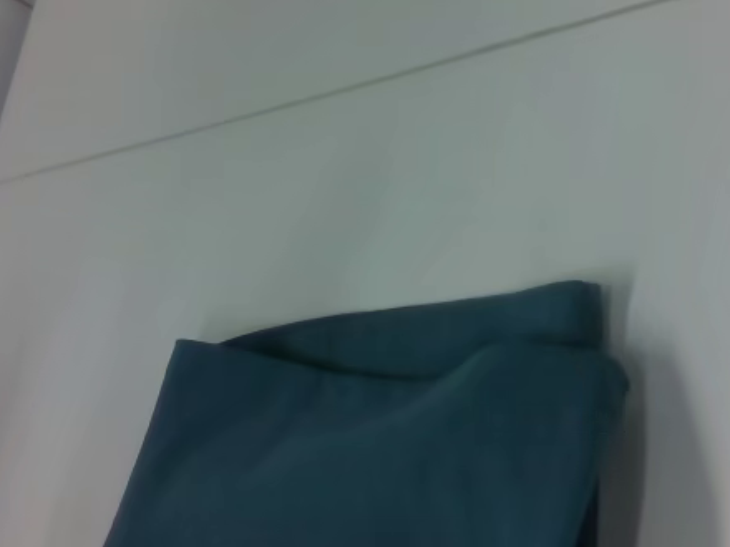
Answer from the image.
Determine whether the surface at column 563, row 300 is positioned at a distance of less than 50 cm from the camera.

Yes.

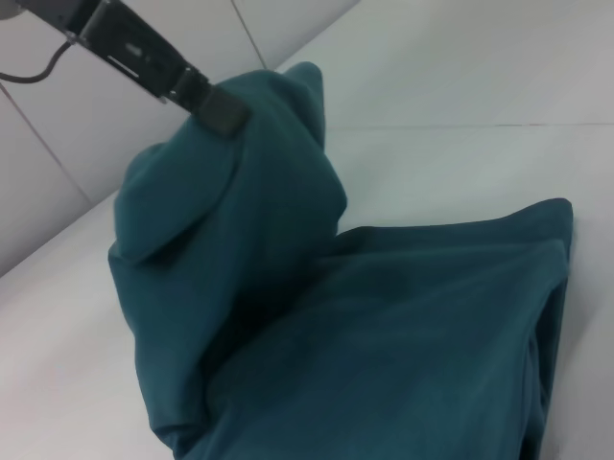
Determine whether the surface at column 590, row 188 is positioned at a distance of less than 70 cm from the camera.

Yes.

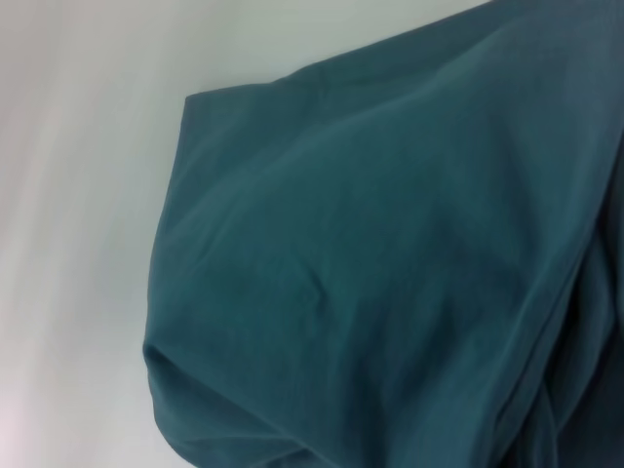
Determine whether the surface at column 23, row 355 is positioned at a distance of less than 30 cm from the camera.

No.

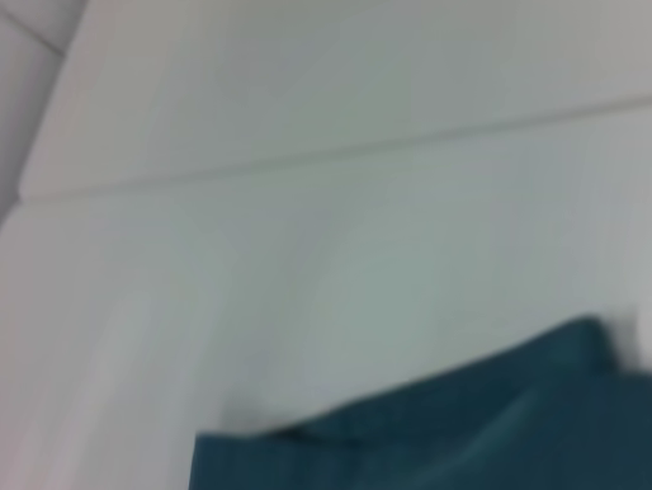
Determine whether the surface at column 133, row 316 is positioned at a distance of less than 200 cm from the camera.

Yes.

